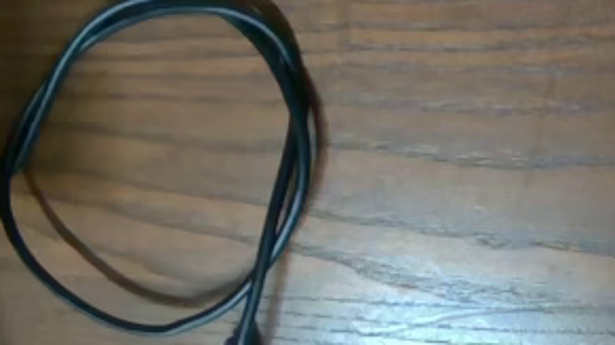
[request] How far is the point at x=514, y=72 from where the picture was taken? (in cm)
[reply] About 20.4 cm.
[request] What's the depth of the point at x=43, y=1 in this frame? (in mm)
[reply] About 265 mm.
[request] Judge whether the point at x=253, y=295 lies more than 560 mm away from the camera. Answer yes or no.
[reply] No.
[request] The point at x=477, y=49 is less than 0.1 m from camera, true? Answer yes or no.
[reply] No.
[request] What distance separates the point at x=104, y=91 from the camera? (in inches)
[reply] About 10.3 in.
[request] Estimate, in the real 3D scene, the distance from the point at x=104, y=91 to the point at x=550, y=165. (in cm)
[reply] About 16.2 cm.
